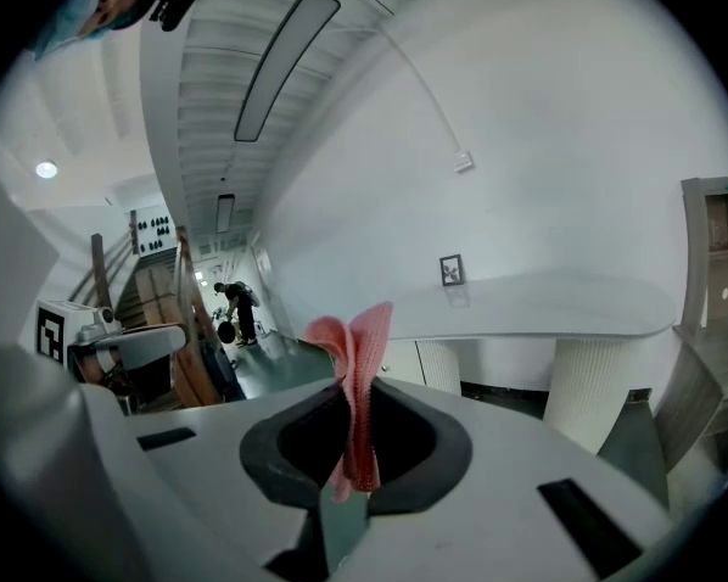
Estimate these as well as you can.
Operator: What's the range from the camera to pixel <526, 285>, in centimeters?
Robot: 55.5
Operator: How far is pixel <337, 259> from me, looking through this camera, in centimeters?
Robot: 154.6
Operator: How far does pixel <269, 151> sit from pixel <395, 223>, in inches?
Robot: 72.0
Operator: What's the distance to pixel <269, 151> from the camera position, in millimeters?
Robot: 1635
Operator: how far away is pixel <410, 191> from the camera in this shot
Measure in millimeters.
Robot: 915
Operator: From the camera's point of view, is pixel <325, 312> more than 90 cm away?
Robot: Yes
